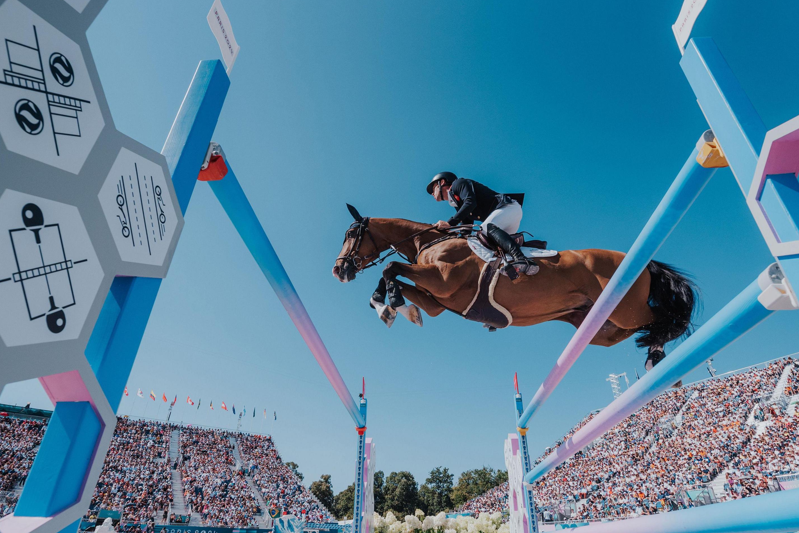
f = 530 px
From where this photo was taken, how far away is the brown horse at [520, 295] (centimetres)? 364.6
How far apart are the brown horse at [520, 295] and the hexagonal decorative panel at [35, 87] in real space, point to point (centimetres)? 300.3
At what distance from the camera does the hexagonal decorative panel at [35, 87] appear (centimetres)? 110.7
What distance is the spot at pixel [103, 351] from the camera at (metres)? 1.347
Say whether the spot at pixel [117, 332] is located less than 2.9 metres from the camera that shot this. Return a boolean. True
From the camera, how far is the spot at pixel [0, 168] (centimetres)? 104.0
